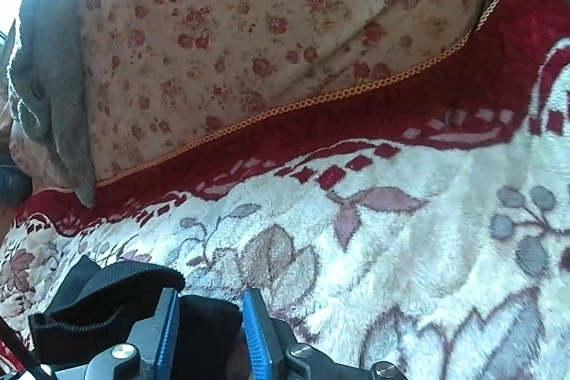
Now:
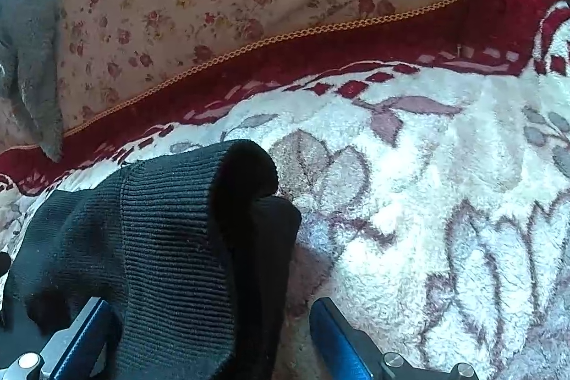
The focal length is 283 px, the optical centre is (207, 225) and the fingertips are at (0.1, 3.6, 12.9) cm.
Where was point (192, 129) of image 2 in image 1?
[199, 205]
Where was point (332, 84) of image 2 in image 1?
[316, 169]
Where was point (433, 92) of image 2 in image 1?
[405, 181]
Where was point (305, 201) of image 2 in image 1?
[264, 295]
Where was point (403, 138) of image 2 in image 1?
[354, 242]
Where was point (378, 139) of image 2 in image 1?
[335, 240]
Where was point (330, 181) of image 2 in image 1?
[286, 280]
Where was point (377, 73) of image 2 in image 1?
[358, 157]
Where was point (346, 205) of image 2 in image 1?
[291, 304]
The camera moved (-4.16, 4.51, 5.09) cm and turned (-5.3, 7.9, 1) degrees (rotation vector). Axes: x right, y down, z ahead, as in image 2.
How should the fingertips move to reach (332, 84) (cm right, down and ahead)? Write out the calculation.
Match in image 1: (316, 169)
Lens distortion: too large to triangulate
Depth ≈ 20.5 cm
Right of the camera ≈ 10.9 cm
Down from the camera ≈ -12.3 cm
From the fingertips = (right, down, depth) - fingertips = (10.9, -12.3, 20.5) - (0.1, 3.6, 12.9) = (10.8, -15.9, 7.6) cm
Between the fingers? no
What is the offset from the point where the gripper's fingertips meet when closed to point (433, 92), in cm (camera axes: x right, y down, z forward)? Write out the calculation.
Match in image 1: (405, 181)
Lens distortion: too large to triangulate
Depth ≈ 13.9 cm
Right of the camera ≈ 16.5 cm
Down from the camera ≈ -9.7 cm
From the fingertips = (right, down, depth) - fingertips = (16.5, -9.7, 13.9) - (0.1, 3.6, 12.9) = (16.4, -13.3, 1.0) cm
Between the fingers? no
